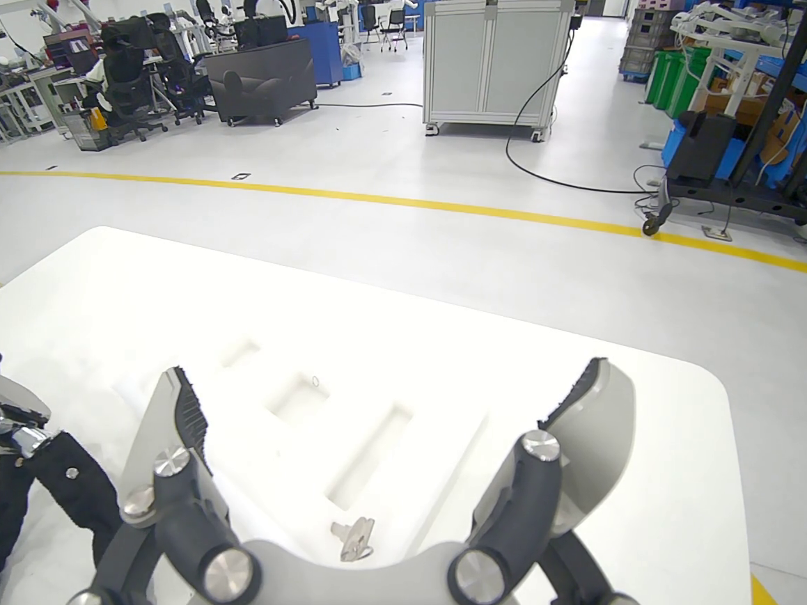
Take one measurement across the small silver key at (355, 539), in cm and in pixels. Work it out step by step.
Real size ≈ 2.2 cm
Edges: (352, 524), (359, 559)
Size in the image = √((359 - 352)² + (559 - 524)²) = 36 px
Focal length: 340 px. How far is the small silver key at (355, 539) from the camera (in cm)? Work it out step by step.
Depth = focal length × real size / size in the image = 340 × 2.2 / 36 = 20.8 cm
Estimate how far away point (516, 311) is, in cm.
126.3
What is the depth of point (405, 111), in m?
3.205
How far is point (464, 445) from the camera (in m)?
0.252
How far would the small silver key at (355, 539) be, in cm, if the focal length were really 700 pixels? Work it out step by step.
Depth = focal length × real size / size in the image = 700 × 2.2 / 36 = 42.8 cm
